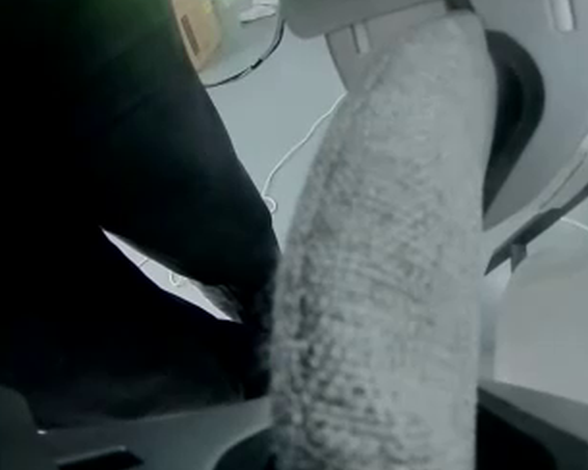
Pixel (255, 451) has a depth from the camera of 0.056 m.
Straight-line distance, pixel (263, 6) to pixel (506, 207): 2.922 m.
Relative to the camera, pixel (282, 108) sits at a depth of 1.385 m.
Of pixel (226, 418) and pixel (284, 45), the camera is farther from pixel (284, 45).
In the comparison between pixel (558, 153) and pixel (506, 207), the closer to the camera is pixel (558, 153).
